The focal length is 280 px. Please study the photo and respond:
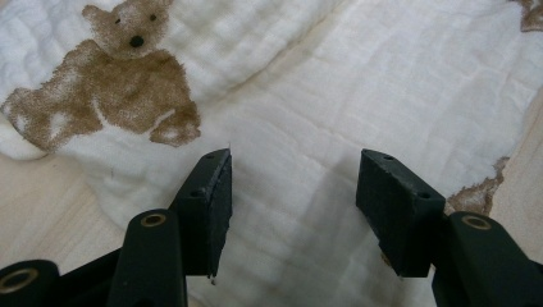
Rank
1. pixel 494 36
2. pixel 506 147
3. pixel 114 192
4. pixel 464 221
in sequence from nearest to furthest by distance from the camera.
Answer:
pixel 464 221 < pixel 114 192 < pixel 506 147 < pixel 494 36

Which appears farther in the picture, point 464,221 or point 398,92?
point 398,92

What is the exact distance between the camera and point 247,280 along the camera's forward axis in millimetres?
103

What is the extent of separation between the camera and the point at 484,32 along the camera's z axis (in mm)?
143

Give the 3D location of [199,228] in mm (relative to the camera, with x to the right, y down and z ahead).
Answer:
(-18, 18, 68)

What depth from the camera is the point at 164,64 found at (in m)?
0.117

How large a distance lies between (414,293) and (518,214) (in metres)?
0.063

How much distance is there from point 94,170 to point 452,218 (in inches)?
4.88

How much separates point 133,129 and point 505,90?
0.546ft

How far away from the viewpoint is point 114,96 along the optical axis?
0.104 m

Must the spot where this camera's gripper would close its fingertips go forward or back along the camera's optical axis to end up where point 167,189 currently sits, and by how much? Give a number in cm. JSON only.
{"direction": "back", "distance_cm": 1.8}

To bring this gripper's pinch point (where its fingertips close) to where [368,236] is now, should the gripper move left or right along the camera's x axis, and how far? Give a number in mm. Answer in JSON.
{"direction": "right", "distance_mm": 28}

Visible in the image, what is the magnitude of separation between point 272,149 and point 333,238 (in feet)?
0.144

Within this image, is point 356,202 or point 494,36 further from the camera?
point 494,36

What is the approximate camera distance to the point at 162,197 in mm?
95

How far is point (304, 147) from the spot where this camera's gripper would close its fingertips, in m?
0.013

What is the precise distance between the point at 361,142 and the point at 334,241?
44 mm

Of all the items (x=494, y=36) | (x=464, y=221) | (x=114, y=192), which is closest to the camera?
(x=464, y=221)

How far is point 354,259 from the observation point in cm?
10.6

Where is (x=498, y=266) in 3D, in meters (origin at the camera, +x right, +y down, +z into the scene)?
(0.042, 0.021, 0.051)

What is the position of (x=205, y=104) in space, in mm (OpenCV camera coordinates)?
(-29, -22, 122)

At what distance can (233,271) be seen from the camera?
10.3 centimetres

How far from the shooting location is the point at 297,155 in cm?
11.9

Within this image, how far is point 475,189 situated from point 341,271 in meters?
0.067

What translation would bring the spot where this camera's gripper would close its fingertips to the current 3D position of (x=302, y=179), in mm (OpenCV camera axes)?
(3, 3, 2)

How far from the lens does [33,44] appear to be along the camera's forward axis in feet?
0.374
